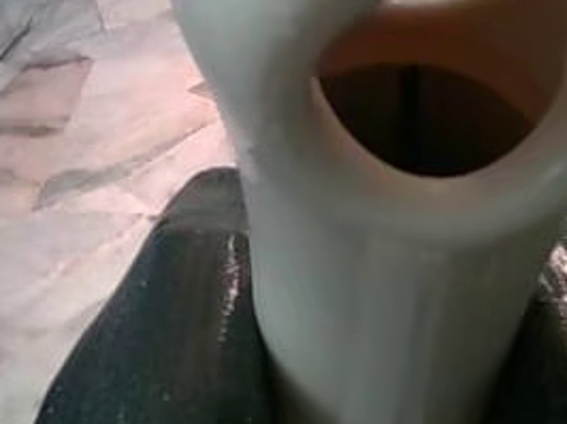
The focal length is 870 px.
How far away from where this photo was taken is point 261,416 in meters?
0.063

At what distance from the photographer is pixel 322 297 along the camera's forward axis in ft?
0.199

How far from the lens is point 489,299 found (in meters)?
0.060

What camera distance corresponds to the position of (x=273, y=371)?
0.069 meters

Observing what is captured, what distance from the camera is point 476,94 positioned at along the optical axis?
0.207 ft

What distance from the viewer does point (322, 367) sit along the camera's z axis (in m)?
0.065
